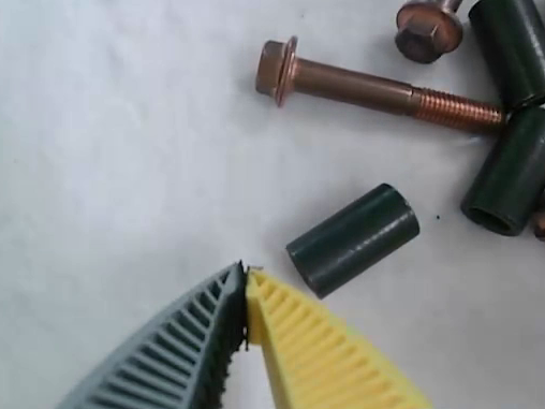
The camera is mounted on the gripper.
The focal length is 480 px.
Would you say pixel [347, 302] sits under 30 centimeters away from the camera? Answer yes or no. Yes.
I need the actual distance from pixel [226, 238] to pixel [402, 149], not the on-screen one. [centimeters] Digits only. 6.1
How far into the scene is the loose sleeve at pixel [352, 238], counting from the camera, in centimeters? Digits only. 13.5
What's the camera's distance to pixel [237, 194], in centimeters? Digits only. 15.1
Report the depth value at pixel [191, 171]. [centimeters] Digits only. 15.3
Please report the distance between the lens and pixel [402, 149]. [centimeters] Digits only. 15.0
